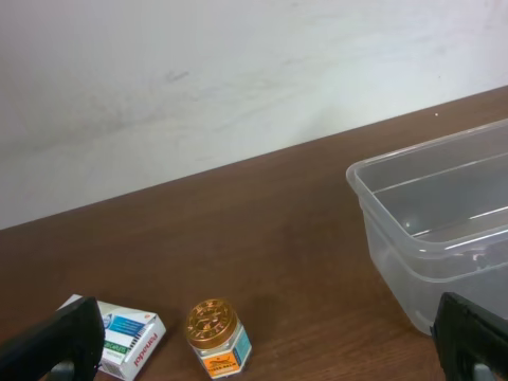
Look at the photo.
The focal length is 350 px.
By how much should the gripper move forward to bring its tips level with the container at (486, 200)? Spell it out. Nine inches.
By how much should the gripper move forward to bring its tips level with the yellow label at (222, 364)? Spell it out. Four inches.
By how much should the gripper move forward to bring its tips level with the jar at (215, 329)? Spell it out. Four inches.
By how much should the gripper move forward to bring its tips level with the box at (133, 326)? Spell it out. Six inches.
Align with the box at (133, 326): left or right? Left.
